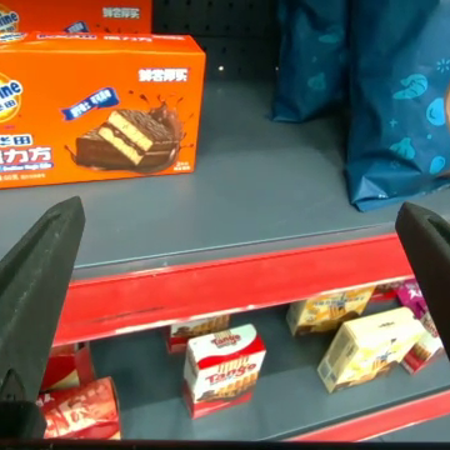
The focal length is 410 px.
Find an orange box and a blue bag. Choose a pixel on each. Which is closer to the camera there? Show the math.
Orange box: pixel (60, 106), depth ≈ 28.2 cm
Blue bag: pixel (430, 93), depth ≈ 31.1 cm
Depths: 28.2 < 31.1
Closer: orange box
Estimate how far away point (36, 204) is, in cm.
29.9
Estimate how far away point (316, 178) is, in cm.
36.3
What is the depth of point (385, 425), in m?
0.66
